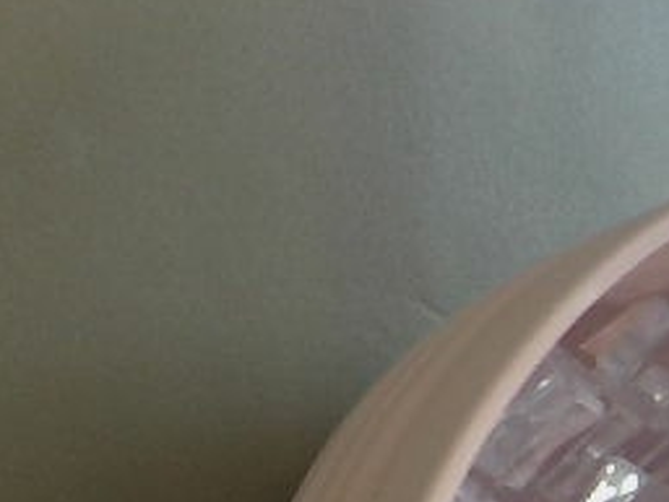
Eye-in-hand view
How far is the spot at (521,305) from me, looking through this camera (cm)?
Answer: 17.8 cm
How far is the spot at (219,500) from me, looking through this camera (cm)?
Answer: 24.5 cm
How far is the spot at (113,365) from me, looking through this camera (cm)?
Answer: 23.7 cm
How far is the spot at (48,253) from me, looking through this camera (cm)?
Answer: 23.3 cm
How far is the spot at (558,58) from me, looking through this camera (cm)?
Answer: 28.5 cm
